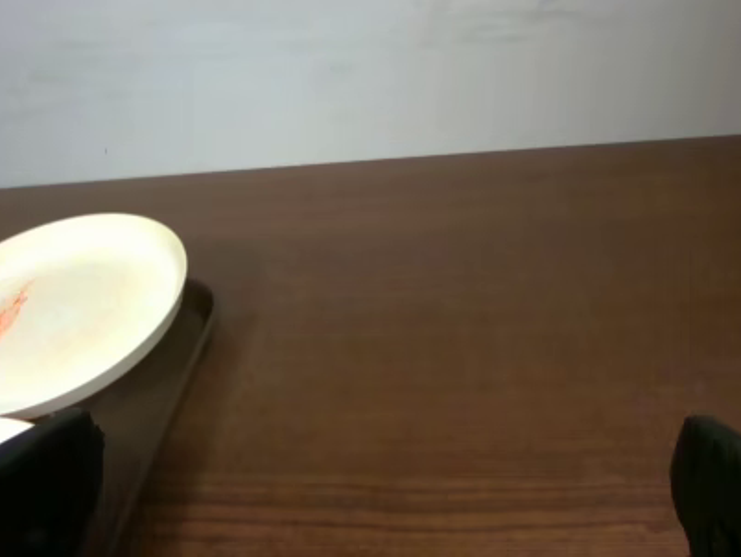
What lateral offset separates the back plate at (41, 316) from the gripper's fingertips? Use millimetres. left by 242
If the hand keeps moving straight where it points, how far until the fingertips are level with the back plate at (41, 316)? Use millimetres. 278
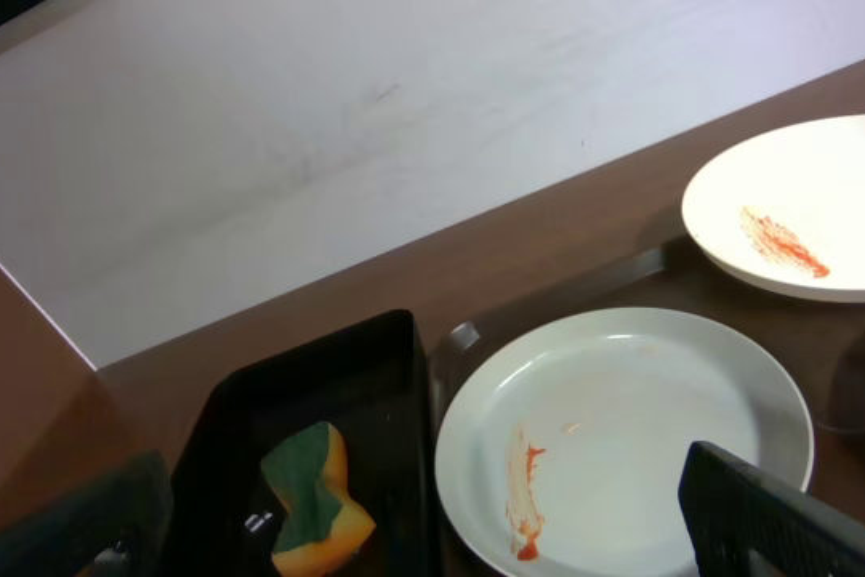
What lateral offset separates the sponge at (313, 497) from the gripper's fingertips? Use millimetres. left by 69
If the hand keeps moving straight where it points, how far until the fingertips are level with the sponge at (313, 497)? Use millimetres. 152
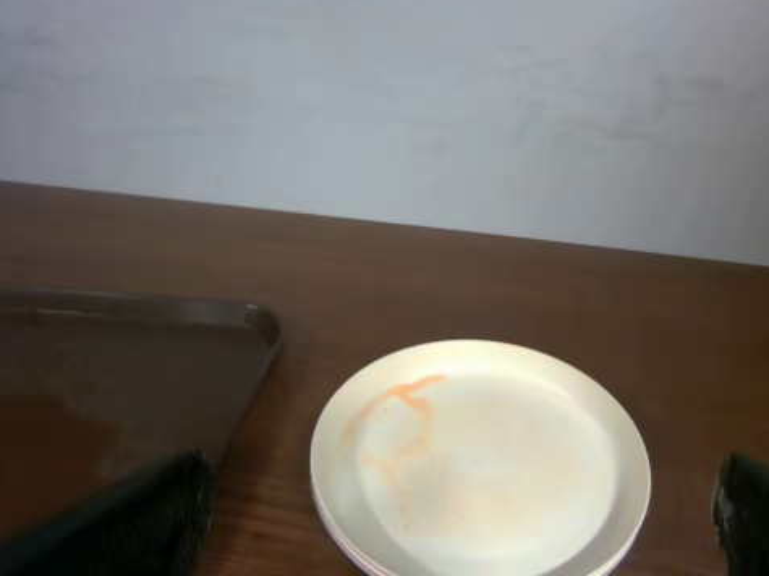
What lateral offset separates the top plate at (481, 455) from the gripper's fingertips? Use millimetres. right by 12
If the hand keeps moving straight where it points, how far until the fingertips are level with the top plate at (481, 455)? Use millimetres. 170
